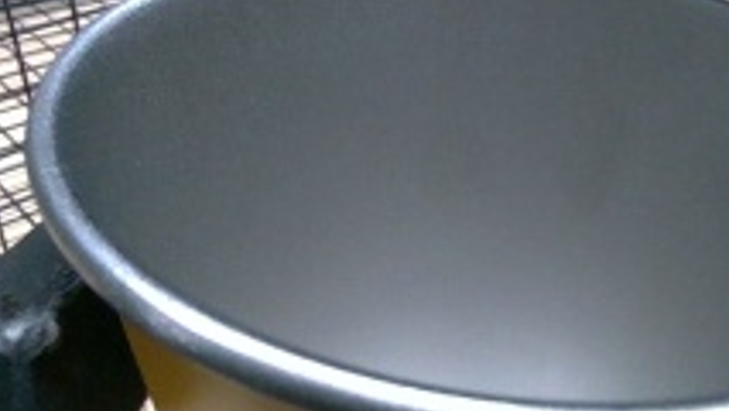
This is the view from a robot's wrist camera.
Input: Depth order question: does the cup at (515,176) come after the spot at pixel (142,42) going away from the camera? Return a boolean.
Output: True
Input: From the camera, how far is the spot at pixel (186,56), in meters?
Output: 0.09 m.
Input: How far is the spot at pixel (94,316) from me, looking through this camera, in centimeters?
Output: 7 cm.
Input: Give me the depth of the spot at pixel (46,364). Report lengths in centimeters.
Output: 7 cm.
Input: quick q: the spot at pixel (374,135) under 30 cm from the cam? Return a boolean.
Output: True
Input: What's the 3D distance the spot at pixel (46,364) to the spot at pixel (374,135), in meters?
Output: 0.06 m.
